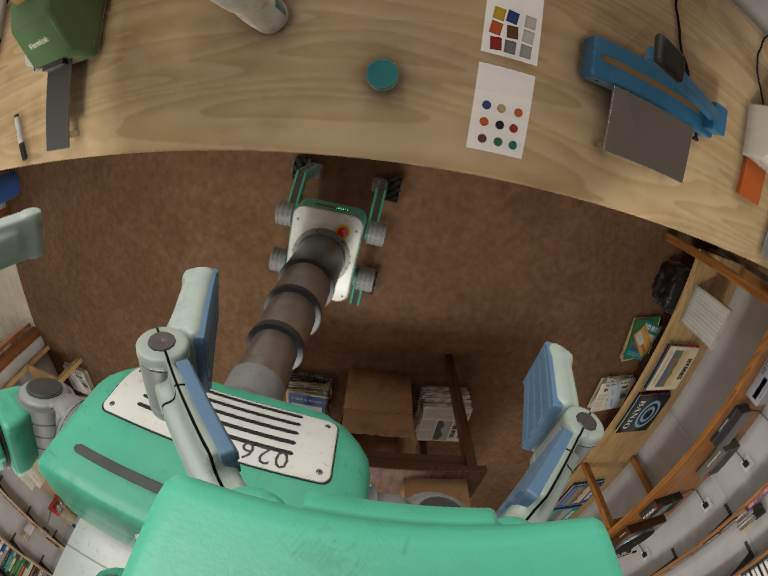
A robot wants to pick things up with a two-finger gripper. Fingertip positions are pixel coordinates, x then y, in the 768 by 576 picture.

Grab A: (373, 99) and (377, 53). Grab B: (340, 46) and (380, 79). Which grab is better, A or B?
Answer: A

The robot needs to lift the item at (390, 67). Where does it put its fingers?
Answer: [[360, 79], [404, 74]]

